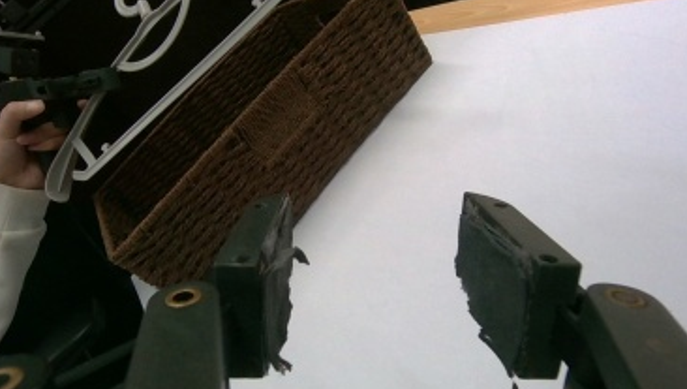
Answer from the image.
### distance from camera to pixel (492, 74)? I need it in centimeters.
39.3 centimeters.

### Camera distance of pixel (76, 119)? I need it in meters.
0.466 meters.

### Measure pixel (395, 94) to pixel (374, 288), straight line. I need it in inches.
9.1 inches.

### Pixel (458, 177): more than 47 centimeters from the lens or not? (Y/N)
N.

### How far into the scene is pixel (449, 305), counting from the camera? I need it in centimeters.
26.5 centimeters.

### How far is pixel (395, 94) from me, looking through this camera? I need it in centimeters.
45.1 centimeters.

